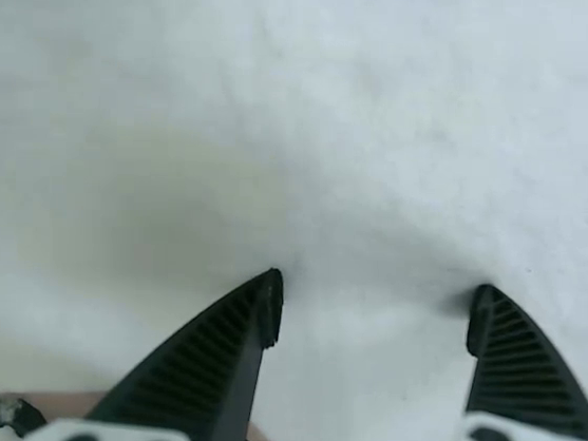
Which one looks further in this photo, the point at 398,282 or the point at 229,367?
the point at 398,282

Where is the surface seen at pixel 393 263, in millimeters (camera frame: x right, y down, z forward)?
(26, 11, 122)

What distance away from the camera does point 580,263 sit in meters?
0.116

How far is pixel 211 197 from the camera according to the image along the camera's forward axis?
0.120m

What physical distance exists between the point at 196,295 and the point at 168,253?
15mm

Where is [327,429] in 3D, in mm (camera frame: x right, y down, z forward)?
(11, 67, 151)

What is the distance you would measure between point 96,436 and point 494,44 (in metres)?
0.102

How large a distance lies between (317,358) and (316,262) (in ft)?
0.107

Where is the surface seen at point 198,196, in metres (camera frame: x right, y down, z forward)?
(-0.024, -0.006, 0.120)

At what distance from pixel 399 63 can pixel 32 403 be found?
0.155m

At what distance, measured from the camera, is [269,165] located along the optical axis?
0.114 metres

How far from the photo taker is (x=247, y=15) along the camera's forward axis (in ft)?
0.329

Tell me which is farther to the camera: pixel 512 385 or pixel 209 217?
pixel 209 217

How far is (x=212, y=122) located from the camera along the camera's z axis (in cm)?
11.1

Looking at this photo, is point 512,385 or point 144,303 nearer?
point 512,385

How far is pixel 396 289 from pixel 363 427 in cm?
5.3

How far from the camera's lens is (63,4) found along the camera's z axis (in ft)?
0.339

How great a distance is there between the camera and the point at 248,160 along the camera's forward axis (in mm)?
114

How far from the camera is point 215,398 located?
0.283 feet

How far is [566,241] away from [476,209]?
24mm

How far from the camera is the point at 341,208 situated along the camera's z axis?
0.117 metres
